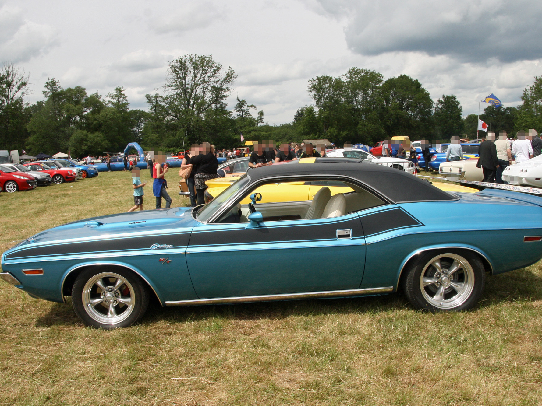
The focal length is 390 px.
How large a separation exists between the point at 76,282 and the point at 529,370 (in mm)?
3622

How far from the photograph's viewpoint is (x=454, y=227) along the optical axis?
11.1 feet

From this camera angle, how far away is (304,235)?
337 cm

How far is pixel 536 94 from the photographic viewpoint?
65.9 metres

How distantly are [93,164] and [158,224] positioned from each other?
37855mm

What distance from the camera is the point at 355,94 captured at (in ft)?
220

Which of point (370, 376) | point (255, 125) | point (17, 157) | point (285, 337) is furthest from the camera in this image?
point (255, 125)

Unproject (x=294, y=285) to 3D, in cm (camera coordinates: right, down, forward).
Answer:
(21, 72, 341)

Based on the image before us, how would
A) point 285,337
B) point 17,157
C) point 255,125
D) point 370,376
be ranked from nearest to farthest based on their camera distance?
1. point 370,376
2. point 285,337
3. point 17,157
4. point 255,125

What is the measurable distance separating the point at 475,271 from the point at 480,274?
5 centimetres

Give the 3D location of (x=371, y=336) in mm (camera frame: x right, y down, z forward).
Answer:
(834, 1104, 3219)

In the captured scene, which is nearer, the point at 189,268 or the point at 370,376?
the point at 370,376

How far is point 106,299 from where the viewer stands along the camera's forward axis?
3.54 m

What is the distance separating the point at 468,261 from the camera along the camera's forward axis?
347 cm

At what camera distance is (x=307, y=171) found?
3.61 meters

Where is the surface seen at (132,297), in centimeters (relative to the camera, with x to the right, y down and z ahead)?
(-124, 85, 351)

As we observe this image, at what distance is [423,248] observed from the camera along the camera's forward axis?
336cm

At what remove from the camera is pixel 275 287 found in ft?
11.2

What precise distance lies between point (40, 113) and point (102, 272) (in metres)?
73.4

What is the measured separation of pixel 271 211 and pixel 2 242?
604 centimetres

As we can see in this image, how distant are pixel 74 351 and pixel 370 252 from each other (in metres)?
2.60

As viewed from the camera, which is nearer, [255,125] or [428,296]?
[428,296]

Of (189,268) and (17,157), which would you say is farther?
(17,157)
